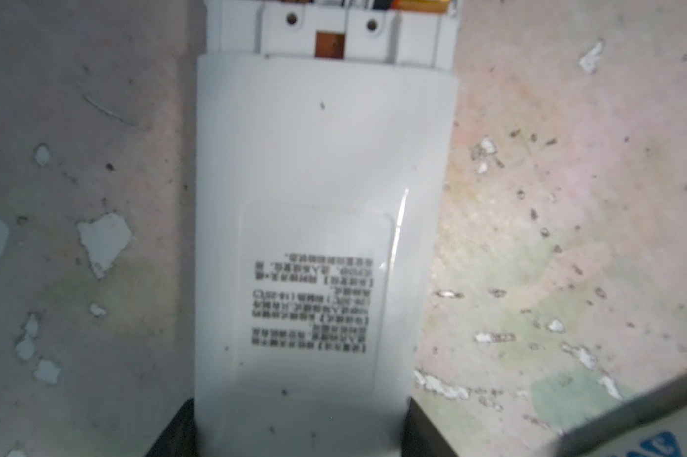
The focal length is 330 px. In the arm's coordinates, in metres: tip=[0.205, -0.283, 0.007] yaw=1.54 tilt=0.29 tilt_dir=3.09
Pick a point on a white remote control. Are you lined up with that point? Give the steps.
White remote control: at (322, 230)
Spot straight below the gripper: (292, 405)
Gap right in the image ≈ 0.006 m
Gap up in the image ≈ 0.052 m
Image right, in the arm's axes = (cos(yaw), sin(yaw)) = (cos(1.54), sin(1.54)) = (0.031, 1.000)
Image up, in the arm's axes = (-sin(yaw), cos(yaw)) = (-1.000, 0.031)
Move = gap right * image right + gap up * image up = 0.006 * (0.031, 1.000) + 0.052 * (-1.000, 0.031) = (-0.052, 0.008) m
Goal = tip + move = (0.205, -0.283) + (-0.052, 0.008) = (0.153, -0.275) m
Length of the move = sqrt((-0.052)^2 + 0.008^2) = 0.053 m
Lined up (within 0.02 m)? 0.053 >= 0.02, so no
